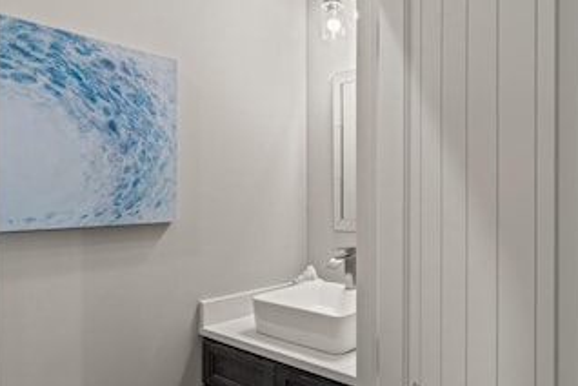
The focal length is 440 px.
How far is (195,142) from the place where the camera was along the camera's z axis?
1871 mm

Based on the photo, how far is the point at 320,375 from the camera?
133 cm

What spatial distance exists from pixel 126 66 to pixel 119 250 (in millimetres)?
624

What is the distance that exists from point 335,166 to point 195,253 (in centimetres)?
70

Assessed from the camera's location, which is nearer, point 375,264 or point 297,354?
point 375,264

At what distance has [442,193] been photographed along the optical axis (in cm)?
70

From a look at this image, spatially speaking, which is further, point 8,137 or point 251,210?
point 251,210

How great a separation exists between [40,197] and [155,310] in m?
0.54

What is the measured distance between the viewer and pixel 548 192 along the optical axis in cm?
47

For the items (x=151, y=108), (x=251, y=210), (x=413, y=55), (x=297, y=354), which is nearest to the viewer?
(x=413, y=55)

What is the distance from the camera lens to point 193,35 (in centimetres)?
186

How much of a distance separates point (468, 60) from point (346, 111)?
1.38 m

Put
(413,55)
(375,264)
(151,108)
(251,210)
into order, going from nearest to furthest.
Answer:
(413,55) → (375,264) → (151,108) → (251,210)

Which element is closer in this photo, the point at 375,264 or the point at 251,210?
the point at 375,264

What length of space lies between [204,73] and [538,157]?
1588mm

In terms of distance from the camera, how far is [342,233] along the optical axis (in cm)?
207

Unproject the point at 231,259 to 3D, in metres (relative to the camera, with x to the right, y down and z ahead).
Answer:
(-0.21, 0.28, 1.99)

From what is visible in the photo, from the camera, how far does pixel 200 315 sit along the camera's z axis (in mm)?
1886

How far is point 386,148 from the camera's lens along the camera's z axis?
2.96 feet

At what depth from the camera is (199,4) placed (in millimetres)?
1875

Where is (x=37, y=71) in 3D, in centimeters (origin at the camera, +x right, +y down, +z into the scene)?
(-69, -35, 152)

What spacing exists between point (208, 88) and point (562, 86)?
1.60 m

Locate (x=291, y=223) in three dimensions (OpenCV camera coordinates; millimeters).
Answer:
(46, 145, 2188)
